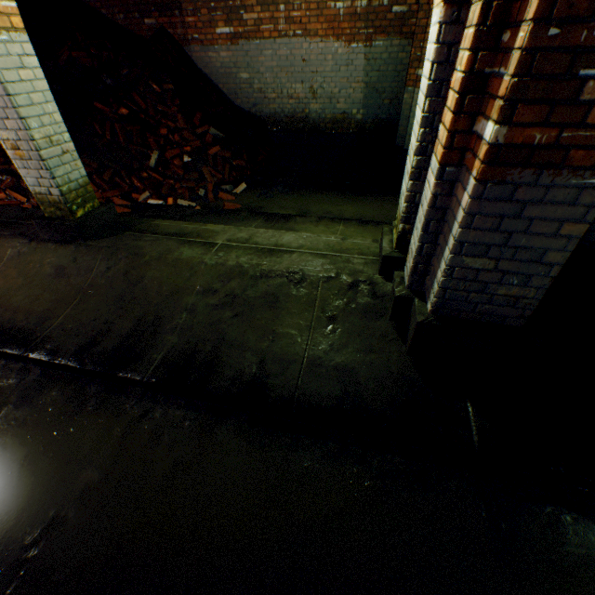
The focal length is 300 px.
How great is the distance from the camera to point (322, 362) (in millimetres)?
2494

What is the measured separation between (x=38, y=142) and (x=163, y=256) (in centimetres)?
160

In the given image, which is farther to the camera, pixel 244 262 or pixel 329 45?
pixel 329 45

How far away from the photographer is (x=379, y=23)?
544cm

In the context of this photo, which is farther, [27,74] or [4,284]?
[4,284]

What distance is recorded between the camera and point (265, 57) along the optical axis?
6.16 meters

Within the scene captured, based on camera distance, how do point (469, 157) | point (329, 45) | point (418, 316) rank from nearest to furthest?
1. point (469, 157)
2. point (418, 316)
3. point (329, 45)

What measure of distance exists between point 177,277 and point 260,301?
97 cm

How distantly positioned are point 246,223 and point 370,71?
4.29 metres

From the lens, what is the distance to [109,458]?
209 centimetres

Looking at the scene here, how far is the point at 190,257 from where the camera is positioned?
10.5ft

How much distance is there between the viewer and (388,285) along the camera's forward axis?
110 inches

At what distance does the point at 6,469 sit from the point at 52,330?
1.26m

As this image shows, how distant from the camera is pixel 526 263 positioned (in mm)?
1883

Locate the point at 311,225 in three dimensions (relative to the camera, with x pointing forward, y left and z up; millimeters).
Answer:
(4465, -216, 1081)

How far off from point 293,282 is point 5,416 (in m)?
2.58

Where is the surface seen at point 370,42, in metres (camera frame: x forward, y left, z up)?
(5.64, -1.38, 4.84)

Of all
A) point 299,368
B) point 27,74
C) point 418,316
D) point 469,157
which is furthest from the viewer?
point 27,74

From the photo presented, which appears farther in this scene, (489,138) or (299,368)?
(299,368)

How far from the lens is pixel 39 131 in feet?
9.75

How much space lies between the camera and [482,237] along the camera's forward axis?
1.84m

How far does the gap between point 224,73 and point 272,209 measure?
3731 mm

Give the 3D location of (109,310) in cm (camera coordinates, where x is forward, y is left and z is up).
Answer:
(302, 191, -13)
